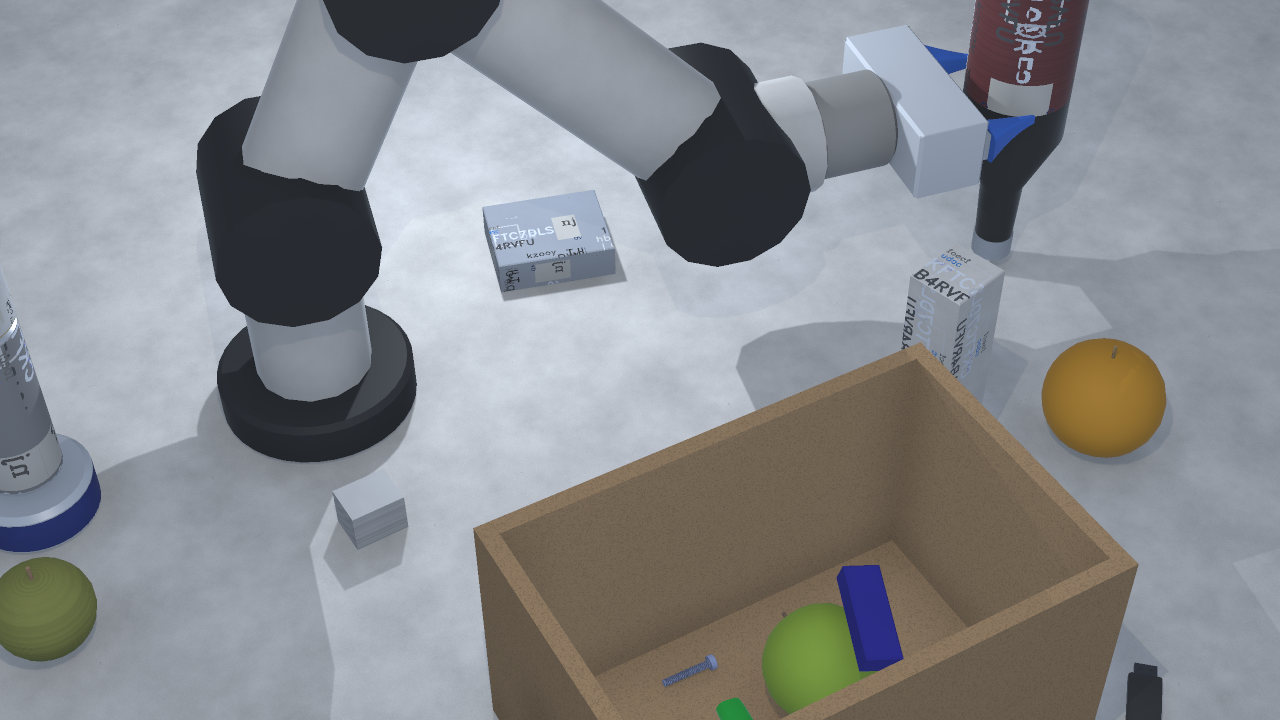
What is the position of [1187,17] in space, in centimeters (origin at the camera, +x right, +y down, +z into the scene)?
(49.8, -31.2, 165.9)

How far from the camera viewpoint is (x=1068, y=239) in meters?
1.436

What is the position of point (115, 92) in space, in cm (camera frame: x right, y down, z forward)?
(-45.7, -23.3, 158.9)

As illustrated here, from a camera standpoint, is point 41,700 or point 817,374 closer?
point 41,700

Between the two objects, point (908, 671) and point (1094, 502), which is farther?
point (1094, 502)

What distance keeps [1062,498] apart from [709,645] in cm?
25.6

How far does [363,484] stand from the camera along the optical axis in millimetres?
1215

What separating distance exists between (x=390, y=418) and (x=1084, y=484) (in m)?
0.482

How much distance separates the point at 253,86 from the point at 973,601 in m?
0.811

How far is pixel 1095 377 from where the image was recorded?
4.005ft

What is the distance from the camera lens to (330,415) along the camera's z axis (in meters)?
1.254

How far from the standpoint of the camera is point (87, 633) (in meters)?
1.139

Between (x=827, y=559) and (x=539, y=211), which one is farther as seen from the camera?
(x=539, y=211)

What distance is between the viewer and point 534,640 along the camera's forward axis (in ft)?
3.176

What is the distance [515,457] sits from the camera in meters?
1.272

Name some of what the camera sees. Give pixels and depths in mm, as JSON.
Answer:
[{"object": "bottle", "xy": [1017, 83], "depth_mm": 1260}]

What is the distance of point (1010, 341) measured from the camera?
135.3 centimetres

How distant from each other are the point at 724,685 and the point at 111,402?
0.502 meters
